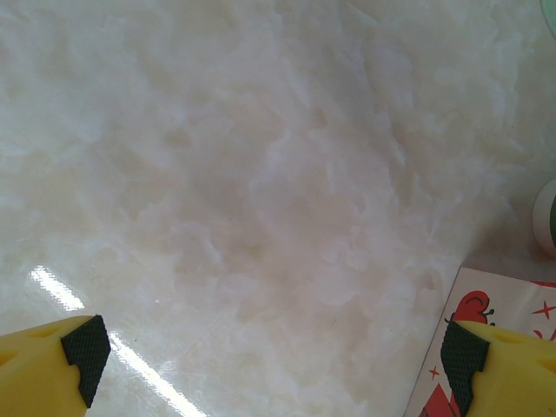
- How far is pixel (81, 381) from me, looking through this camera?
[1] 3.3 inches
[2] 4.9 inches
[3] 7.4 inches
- 1
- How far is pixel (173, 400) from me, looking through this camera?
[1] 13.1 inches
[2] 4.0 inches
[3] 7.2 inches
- 3
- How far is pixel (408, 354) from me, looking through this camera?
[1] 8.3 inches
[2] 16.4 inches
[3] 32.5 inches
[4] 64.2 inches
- 1
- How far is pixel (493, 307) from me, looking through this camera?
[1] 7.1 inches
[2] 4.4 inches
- 1
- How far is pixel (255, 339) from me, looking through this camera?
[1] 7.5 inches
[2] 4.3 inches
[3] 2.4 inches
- 1
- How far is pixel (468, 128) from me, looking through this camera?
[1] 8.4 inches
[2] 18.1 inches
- 1
